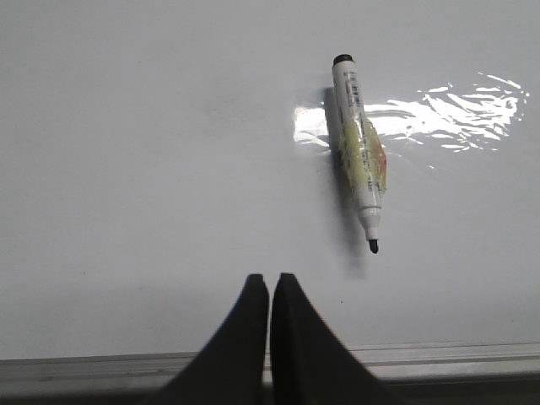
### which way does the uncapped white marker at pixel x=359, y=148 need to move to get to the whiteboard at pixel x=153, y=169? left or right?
Left

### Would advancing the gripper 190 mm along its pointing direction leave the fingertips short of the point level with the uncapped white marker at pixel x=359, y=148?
No

